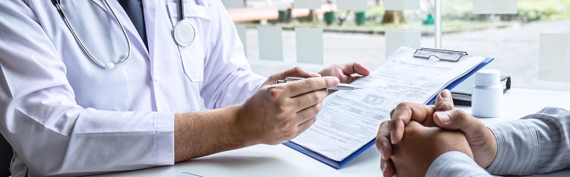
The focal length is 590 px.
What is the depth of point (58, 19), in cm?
87.2
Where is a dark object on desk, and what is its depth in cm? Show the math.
Pixel: (467, 87)
Opposite edges: (451, 96), (510, 80)
Size in the image = sqrt((510 - 451)^2 + (96 - 80)^2) = 61 px
Actual size ≈ 10.7 cm
Distance = focal length * actual size / size in the image = 590 * 10.7 / 61 = 103.5 cm
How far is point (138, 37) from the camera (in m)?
0.950
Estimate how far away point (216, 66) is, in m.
1.117
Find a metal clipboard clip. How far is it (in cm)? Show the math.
Pixel: (440, 53)
Opposite edges: (414, 52), (468, 54)
Size in the image = sqrt((468 - 414)^2 + (54 - 52)^2) = 54 px
Actual size ≈ 8.6 cm
Distance = focal length * actual size / size in the image = 590 * 8.6 / 54 = 94.0 cm
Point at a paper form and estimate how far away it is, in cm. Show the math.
Pixel: (378, 100)
Opposite edges: (303, 146), (482, 57)
Size in the image = sqrt((482 - 303)^2 + (146 - 57)^2) = 200 px
Actual size ≈ 29.5 cm
Distance = focal length * actual size / size in the image = 590 * 29.5 / 200 = 87.0 cm
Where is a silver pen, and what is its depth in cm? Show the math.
Pixel: (335, 88)
Opposite edges: (277, 80), (361, 88)
Size in the image = sqrt((361 - 277)^2 + (88 - 80)^2) = 84 px
Actual size ≈ 11.5 cm
Distance = focal length * actual size / size in the image = 590 * 11.5 / 84 = 80.8 cm
